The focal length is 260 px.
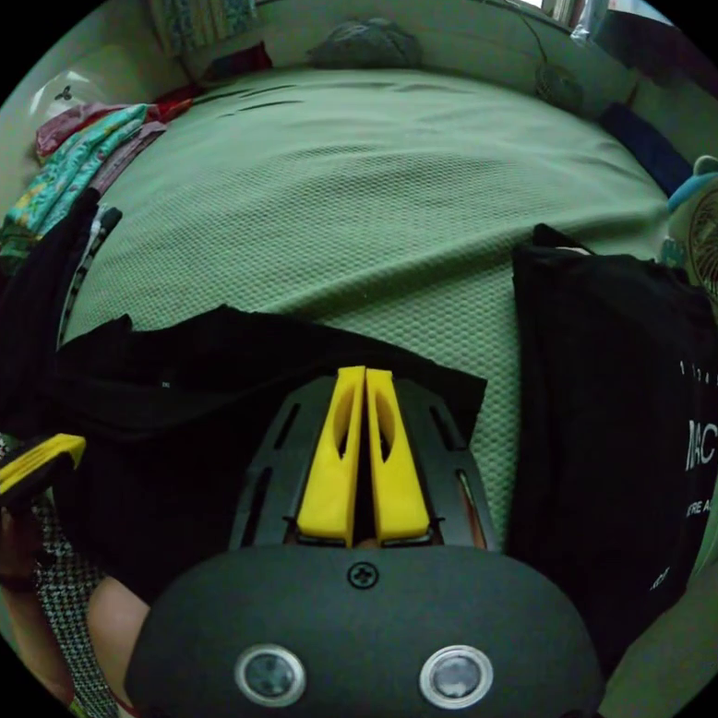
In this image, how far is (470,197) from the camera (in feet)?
0.898

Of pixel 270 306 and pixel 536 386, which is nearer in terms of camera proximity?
pixel 536 386

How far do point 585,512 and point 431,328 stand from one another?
182mm

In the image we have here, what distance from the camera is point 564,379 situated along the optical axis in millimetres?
145

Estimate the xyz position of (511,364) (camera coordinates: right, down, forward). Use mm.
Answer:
(127, 2, 192)

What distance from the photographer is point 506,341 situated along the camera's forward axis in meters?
0.199

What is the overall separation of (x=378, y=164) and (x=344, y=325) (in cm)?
24.8

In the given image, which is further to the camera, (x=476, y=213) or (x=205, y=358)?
(x=476, y=213)

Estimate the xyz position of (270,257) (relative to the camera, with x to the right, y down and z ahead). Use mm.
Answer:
(-92, -107, 252)

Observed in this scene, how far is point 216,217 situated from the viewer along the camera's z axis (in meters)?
0.280

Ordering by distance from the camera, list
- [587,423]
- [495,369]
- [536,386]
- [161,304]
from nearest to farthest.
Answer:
[587,423] → [536,386] → [495,369] → [161,304]

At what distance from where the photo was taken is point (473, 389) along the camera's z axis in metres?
0.173

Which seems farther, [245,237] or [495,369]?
[245,237]

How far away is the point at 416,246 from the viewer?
0.245 m

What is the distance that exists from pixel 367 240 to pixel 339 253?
33 millimetres

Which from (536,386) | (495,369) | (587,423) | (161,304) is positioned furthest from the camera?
(161,304)

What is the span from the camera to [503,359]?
0.194 meters

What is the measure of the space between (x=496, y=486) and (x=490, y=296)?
0.163 m

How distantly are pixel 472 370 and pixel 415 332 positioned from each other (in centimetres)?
5.6

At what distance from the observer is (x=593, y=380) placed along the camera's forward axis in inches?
5.20

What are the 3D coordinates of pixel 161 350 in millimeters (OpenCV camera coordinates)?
(-190, -12, 209)

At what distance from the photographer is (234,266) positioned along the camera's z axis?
251mm

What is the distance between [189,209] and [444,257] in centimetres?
35.3
